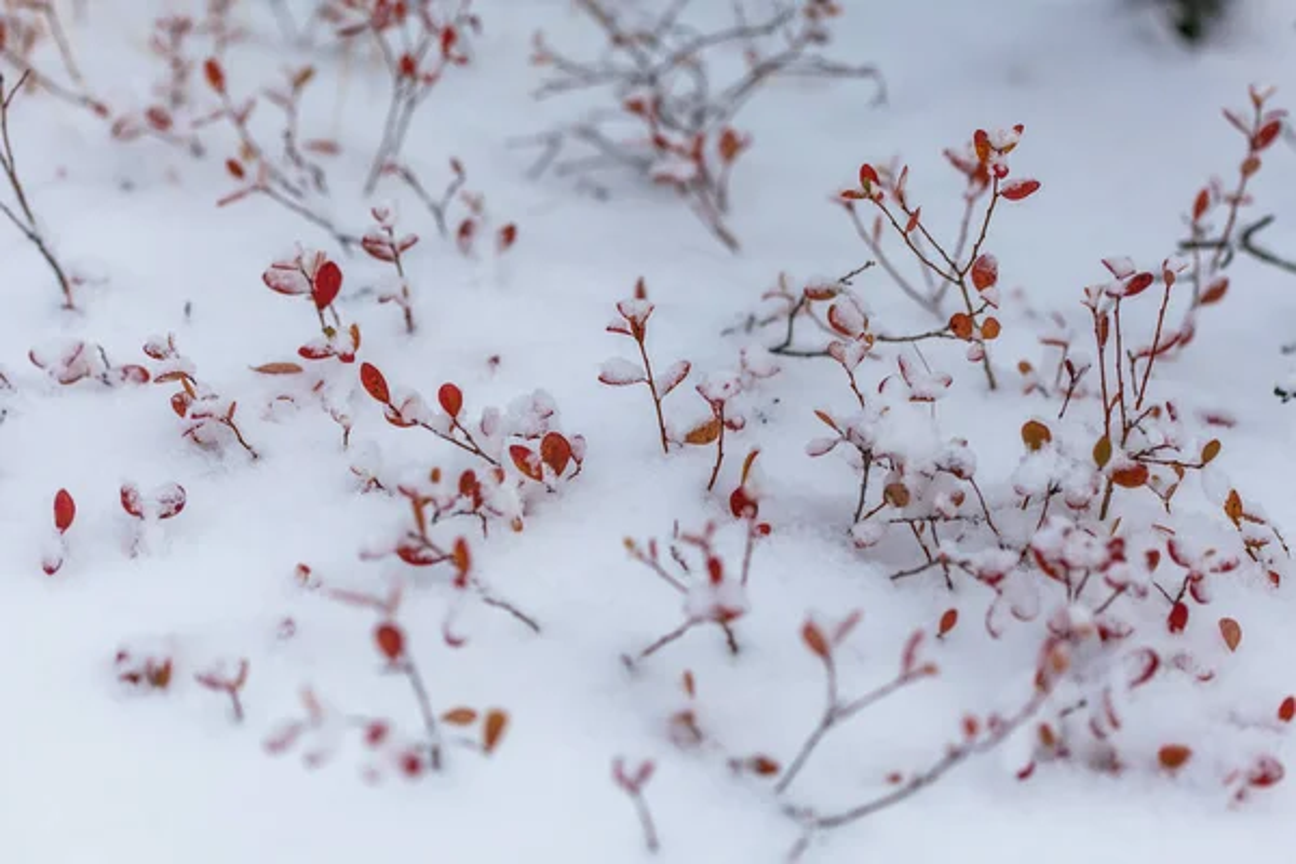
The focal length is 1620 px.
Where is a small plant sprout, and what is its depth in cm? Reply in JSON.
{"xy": [383, 729], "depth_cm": 70.6}
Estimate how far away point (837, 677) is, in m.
0.812
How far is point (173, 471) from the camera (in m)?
0.917
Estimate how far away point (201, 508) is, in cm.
89.2
